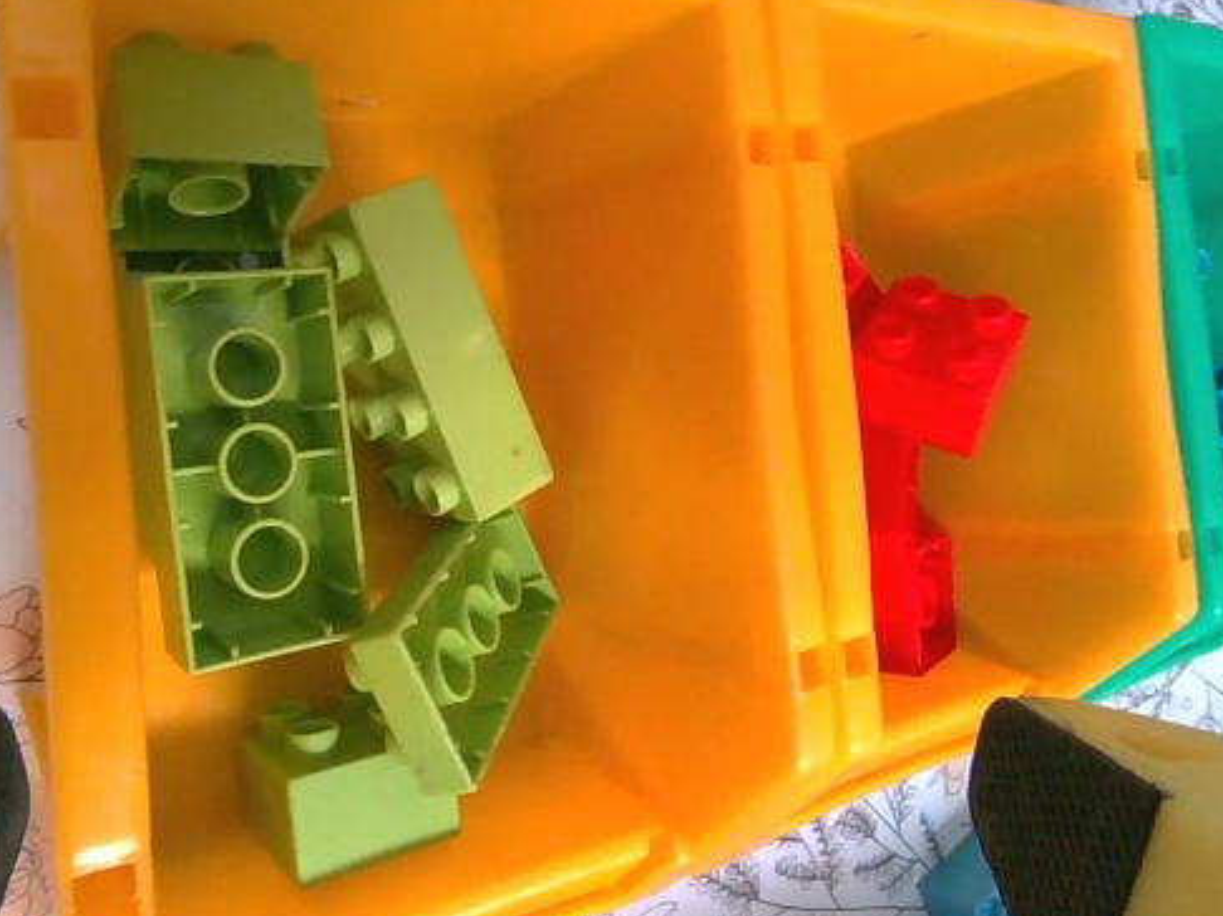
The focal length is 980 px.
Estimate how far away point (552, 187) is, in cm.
20.6
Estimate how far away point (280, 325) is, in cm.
16.7
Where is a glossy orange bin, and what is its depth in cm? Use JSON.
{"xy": [554, 64], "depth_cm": 18.0}
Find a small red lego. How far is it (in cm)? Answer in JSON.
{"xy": [934, 351], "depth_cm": 22.3}
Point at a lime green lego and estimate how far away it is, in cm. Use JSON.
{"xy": [426, 363], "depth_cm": 18.0}
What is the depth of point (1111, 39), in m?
0.220
